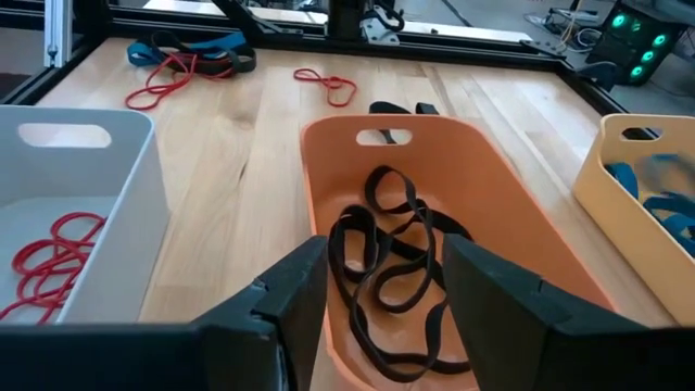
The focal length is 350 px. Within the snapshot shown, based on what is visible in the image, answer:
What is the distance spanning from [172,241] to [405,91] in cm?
35.1

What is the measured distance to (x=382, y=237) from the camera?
267mm

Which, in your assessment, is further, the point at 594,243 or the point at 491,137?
the point at 491,137

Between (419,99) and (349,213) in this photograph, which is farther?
(419,99)

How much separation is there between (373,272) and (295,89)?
295 mm

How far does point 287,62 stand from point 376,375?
0.438 m

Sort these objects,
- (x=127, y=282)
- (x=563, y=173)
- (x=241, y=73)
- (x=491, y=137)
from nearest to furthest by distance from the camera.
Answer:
1. (x=127, y=282)
2. (x=563, y=173)
3. (x=491, y=137)
4. (x=241, y=73)

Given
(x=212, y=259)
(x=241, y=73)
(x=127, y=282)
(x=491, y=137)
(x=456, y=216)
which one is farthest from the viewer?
(x=241, y=73)

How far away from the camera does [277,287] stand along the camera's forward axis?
7.2cm

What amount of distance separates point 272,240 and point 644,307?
0.292 m

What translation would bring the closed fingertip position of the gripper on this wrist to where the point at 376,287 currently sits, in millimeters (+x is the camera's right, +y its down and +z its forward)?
(10, 45, 135)

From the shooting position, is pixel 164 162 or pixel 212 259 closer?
pixel 212 259

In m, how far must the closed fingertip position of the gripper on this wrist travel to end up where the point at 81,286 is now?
0.131

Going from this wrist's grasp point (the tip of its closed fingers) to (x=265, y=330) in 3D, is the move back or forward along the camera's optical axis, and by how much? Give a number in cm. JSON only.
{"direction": "back", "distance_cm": 5.3}

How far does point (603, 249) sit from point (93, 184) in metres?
0.430

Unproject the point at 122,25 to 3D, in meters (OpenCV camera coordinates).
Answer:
(-0.321, -0.243, 0.503)

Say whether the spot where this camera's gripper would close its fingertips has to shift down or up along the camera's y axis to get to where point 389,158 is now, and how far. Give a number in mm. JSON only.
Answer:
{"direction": "up", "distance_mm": 50}

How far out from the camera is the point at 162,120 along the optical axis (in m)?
0.377

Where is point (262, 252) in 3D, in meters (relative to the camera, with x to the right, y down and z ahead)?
(-0.064, 0.044, 0.268)

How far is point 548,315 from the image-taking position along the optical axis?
0.060 metres

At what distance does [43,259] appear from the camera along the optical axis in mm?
239

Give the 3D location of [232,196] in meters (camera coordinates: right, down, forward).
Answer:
(-0.098, 0.001, 0.307)

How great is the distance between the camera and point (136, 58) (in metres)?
0.446

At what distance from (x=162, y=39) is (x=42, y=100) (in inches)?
6.17

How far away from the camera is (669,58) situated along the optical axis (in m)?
3.041

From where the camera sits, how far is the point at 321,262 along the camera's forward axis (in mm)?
91

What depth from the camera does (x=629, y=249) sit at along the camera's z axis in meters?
0.292
